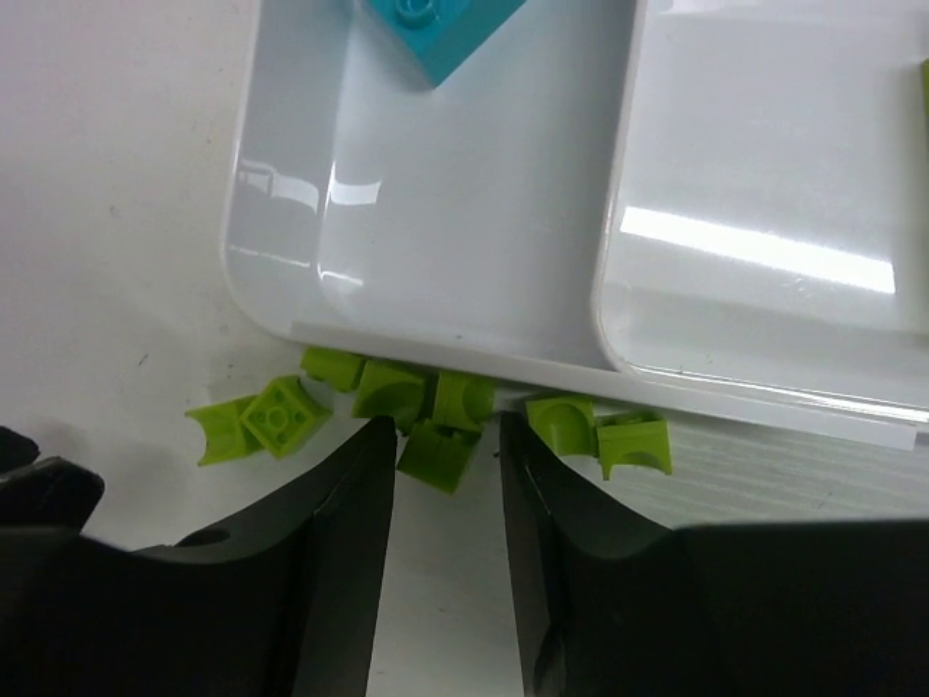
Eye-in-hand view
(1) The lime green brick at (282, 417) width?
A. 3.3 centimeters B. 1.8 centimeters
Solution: B. 1.8 centimeters
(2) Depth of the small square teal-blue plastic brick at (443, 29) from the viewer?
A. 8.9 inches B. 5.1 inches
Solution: B. 5.1 inches
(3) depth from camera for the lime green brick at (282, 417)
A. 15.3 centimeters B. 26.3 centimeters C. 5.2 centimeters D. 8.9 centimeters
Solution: A. 15.3 centimeters
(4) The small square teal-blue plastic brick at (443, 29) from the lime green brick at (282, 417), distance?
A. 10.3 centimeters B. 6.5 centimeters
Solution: A. 10.3 centimeters
